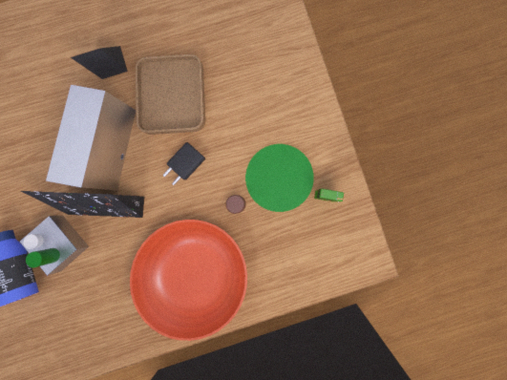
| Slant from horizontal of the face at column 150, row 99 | 0 degrees |
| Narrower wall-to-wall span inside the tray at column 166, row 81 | 0.095 m |
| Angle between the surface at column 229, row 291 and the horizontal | 33 degrees |
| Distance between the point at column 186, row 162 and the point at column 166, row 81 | 0.137 m |
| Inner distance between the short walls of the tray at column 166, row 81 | 0.113 m |
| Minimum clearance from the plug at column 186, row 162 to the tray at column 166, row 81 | 0.017 m |
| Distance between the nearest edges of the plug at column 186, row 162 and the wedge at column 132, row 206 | 0.043 m |
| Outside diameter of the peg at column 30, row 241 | 0.020 m |
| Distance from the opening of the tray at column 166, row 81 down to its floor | 0.013 m |
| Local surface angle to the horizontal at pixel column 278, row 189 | 0 degrees |
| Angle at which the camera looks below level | 85 degrees |
